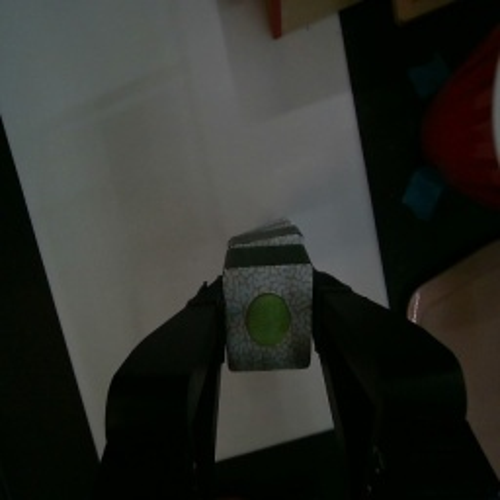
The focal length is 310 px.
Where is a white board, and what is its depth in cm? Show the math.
Position in the image: (157, 176)
Opposite edges: (35, 230), (364, 172)
Apparent size = √((364 − 35)² + (230 − 172)²) = 334 px
Real size ≈ 28.8 cm
Depth = focal length × real size ÷ apparent size = 310 × 28.8 ÷ 334 = 26.7 cm
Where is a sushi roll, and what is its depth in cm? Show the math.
Position in the image: (272, 325)
Opposite edges: (225, 295), (311, 295)
Apparent size = 311 − 225 = 86 px
Real size ≈ 3.3 cm
Depth = focal length × real size ÷ apparent size = 310 × 3.3 ÷ 86 = 11.9 cm
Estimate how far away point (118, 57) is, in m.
0.249
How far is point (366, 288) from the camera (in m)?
0.256
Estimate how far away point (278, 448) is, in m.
0.278
